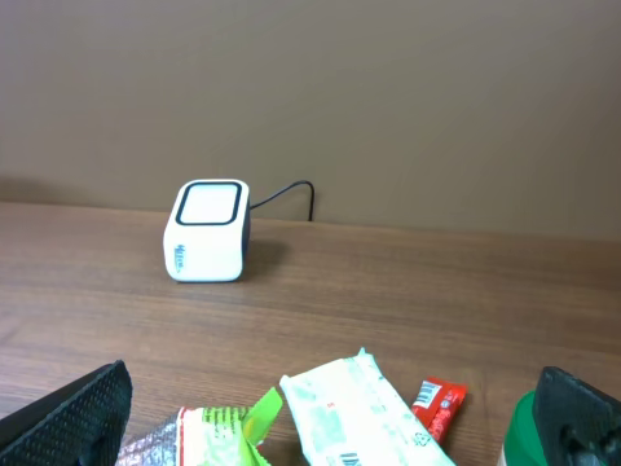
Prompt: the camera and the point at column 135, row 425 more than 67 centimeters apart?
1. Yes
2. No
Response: 2

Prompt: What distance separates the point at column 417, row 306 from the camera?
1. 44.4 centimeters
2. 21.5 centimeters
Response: 1

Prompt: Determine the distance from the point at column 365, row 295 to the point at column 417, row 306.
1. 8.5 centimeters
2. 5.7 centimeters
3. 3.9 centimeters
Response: 2

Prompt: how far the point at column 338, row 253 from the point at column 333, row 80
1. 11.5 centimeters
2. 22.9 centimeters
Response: 2

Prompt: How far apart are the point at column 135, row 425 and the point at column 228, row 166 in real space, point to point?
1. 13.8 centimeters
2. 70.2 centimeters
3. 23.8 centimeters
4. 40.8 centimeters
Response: 4

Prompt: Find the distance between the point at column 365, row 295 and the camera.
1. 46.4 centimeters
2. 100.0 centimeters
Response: 1

